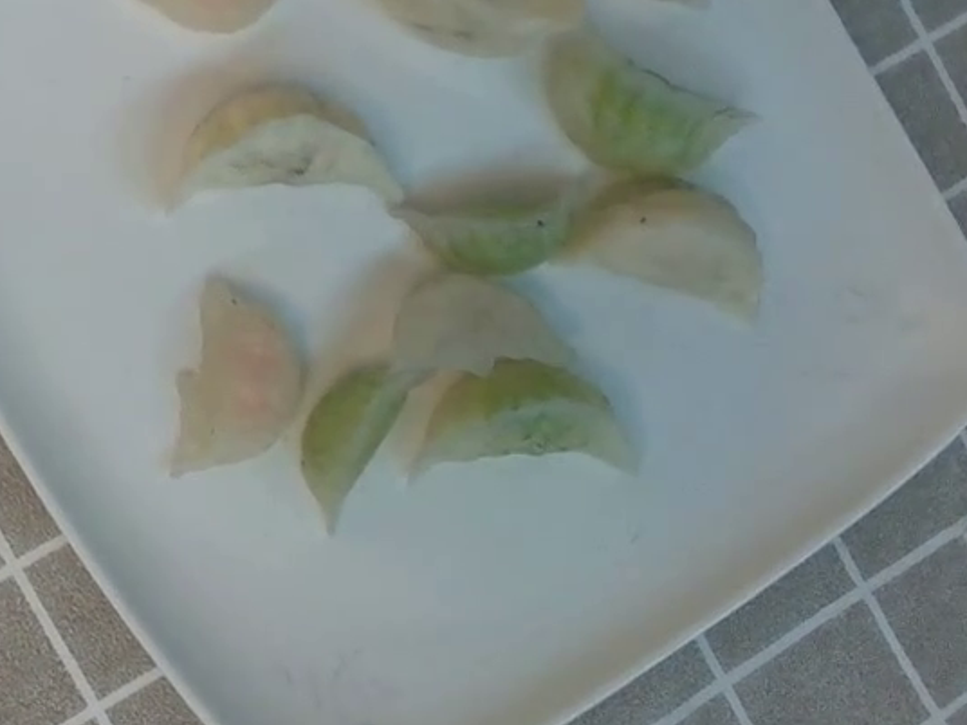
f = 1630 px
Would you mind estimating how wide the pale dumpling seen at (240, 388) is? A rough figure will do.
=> Around 3 centimetres.
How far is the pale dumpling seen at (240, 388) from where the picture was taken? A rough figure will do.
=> Around 38 centimetres.
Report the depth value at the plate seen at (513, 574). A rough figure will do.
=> Around 40 centimetres.
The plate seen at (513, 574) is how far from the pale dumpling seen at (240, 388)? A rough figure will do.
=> Around 8 centimetres.
